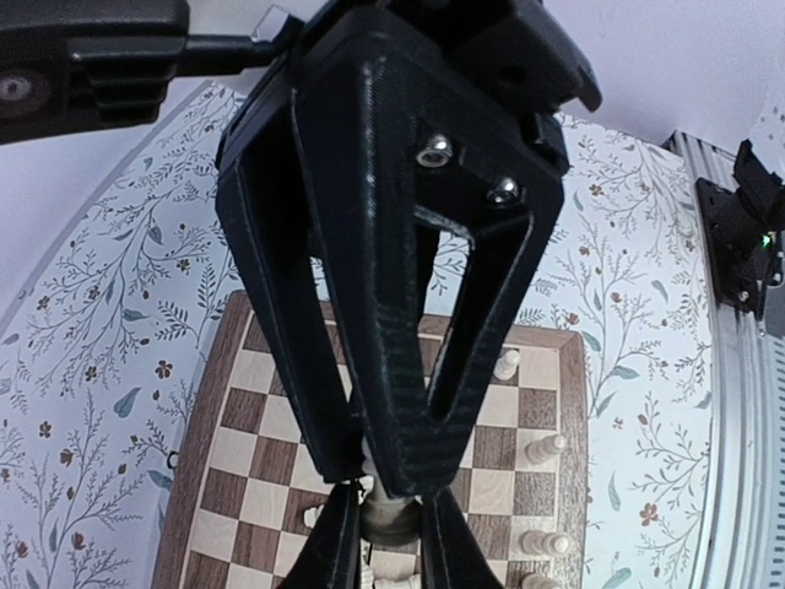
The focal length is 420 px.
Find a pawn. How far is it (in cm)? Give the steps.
Position in the image: (505, 373)
Opposite edges: (499, 380), (514, 350)
Span in pixels = sqrt((514 - 499)**2 + (380 - 350)**2) = 34 px
Actual span ~ 2.4 cm
Distance = focal length * actual span / span in pixels = 420 * 2.4 / 34 = 29.6 cm
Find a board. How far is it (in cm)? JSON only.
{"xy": [247, 479], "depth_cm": 24.9}
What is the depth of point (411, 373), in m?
0.072
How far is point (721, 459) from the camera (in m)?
0.267
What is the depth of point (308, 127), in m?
0.071
